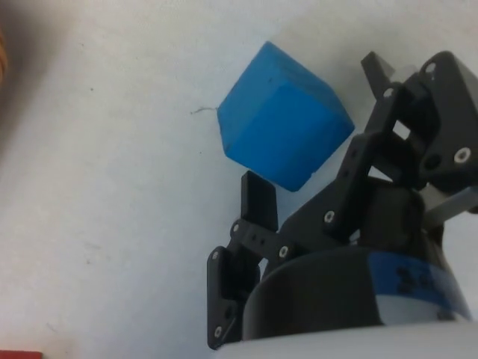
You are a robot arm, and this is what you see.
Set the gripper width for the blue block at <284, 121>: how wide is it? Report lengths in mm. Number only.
66
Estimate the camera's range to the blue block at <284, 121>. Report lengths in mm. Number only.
220
